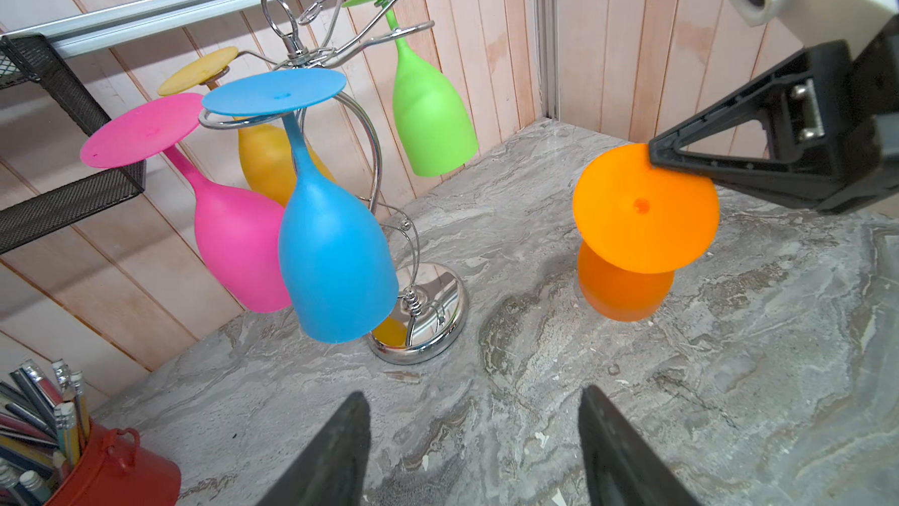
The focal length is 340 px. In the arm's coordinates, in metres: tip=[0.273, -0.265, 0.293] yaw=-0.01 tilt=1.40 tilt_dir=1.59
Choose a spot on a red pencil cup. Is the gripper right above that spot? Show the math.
Red pencil cup: pixel (118, 475)
Spot straight below the gripper: below the image
Gap right in the image ≈ -0.368 m
Gap up in the image ≈ 0.072 m
Image right, in the arm's axes = (cos(yaw), sin(yaw)) = (cos(-0.01), sin(-0.01)) = (1.000, -0.010)
Image up, in the arm's axes = (-sin(yaw), cos(yaw)) = (0.010, 1.000)
Move = gap right × image right + gap up × image up = -0.368 × (1.000, -0.010) + 0.072 × (0.010, 1.000) = (-0.367, 0.076) m
Target = tip + move = (0.273, -0.265) + (-0.367, 0.076) = (-0.094, -0.189) m
Length of the move = √((-0.367)² + 0.076²) = 0.375 m
Lined up (within 0.02 m)? 0.375 ≥ 0.02, so no
